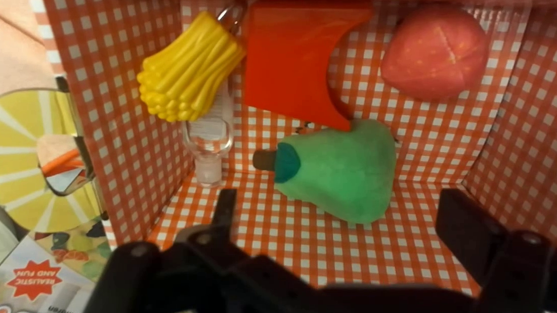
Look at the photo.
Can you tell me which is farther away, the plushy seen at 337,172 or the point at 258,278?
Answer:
Between the plushy seen at 337,172 and the point at 258,278, the object deeper in the scene is the plushy seen at 337,172.
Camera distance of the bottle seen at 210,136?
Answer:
The distance from the camera to the bottle seen at 210,136 comes out to 10.5 inches.
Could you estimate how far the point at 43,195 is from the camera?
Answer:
Relative to the camera, the point at 43,195 sits at a depth of 7.0 inches.
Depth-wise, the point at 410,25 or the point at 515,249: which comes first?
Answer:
Weighing the point at 410,25 against the point at 515,249 for camera distance, the nearer is the point at 515,249.
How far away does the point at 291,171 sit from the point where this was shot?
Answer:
Relative to the camera, the point at 291,171 sits at a depth of 9.6 inches.
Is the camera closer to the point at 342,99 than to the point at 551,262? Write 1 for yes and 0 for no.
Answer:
0
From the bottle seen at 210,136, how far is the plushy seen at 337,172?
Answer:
The Euclidean distance from the bottle seen at 210,136 to the plushy seen at 337,172 measures 3.8 inches.
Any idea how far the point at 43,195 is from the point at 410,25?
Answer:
The real-world distance between the point at 43,195 and the point at 410,25 is approximately 8.0 inches.
